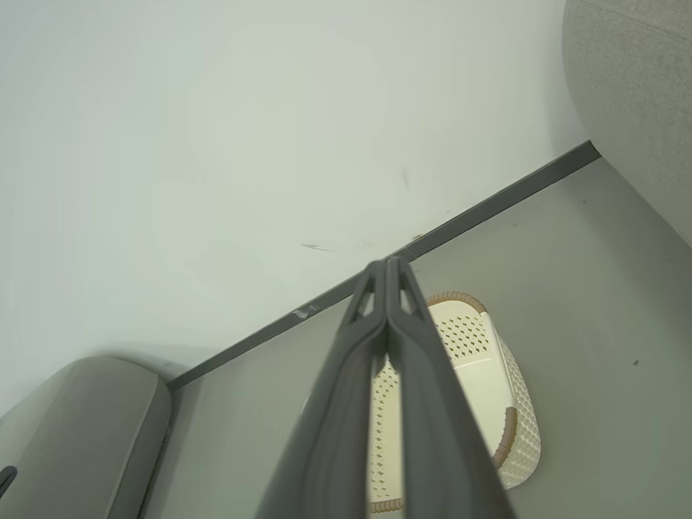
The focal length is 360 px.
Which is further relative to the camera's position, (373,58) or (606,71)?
(373,58)

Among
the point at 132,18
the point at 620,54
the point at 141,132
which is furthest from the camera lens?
the point at 141,132

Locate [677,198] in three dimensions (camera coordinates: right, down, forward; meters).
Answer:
(0.305, -0.056, 0.296)

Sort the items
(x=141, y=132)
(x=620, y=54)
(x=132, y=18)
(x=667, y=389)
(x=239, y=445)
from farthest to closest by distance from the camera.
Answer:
(x=239, y=445), (x=141, y=132), (x=132, y=18), (x=667, y=389), (x=620, y=54)

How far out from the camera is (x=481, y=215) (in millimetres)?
701

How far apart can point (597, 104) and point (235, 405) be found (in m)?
1.03

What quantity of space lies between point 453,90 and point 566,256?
32.3 cm

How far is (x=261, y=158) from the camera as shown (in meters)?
0.64

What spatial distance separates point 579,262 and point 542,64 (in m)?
0.31

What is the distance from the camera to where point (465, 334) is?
508mm

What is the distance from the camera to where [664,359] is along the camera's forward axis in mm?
390

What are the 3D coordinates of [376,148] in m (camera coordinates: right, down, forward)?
(0.056, -0.194, 0.614)

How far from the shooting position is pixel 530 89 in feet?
1.71

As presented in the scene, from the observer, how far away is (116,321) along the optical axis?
1.06 metres

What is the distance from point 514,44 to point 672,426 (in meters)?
0.52

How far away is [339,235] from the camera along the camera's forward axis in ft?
2.53

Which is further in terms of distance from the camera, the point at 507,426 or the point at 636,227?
the point at 636,227

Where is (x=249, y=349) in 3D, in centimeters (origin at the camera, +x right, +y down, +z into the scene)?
(-29.5, 28.0, 111.5)

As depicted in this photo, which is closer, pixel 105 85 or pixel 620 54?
pixel 620 54

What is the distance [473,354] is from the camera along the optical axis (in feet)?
1.74

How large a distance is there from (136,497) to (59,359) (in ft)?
1.82

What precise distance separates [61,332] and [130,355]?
0.680 ft

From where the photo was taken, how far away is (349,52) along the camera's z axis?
1.657 ft
